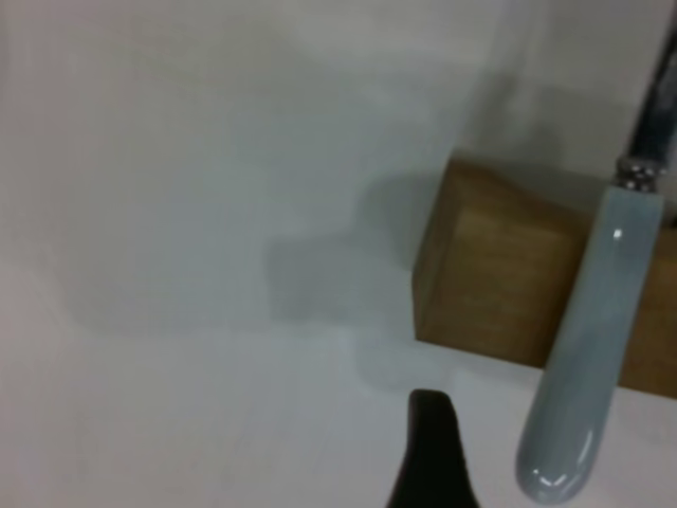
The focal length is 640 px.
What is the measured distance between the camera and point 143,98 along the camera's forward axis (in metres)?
0.15

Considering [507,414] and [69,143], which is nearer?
[69,143]

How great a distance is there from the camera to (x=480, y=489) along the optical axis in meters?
0.19

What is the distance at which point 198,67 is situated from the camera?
0.14 metres

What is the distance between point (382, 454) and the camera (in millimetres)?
187

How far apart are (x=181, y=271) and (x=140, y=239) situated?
0.043 feet

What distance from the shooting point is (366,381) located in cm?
17.7

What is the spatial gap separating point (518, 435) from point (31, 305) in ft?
0.46

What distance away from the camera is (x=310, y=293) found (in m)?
0.17

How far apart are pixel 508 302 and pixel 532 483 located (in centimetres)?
3.3

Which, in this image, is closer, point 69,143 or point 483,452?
point 69,143

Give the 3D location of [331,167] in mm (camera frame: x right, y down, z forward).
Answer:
(0, -22, 151)

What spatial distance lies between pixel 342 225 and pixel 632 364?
0.07 meters

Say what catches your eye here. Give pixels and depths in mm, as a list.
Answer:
- pale handle (595,361): 114 mm

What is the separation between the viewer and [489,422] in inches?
7.04

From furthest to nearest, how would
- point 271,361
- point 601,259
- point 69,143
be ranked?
1. point 271,361
2. point 69,143
3. point 601,259

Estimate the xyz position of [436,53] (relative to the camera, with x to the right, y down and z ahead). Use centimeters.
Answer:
(2.2, -4.4, 13.8)

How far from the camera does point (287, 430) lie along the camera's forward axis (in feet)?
0.61
